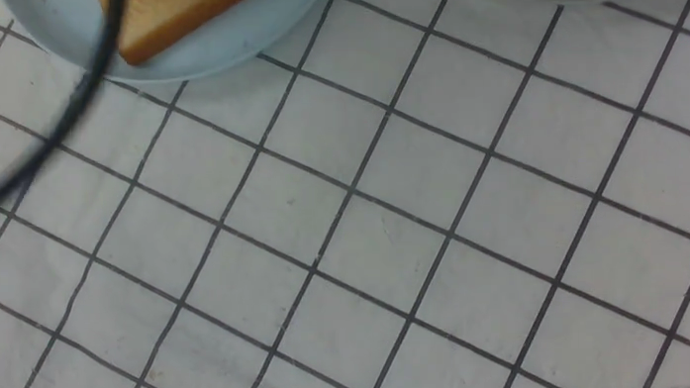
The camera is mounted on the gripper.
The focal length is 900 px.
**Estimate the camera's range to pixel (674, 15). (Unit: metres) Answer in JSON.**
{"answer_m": 0.403}

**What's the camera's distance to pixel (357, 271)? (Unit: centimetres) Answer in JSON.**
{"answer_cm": 39.8}

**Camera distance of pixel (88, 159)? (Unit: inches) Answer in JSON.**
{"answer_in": 16.9}

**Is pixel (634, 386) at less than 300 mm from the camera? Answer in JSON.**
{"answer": false}

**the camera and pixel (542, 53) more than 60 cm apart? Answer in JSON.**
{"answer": false}

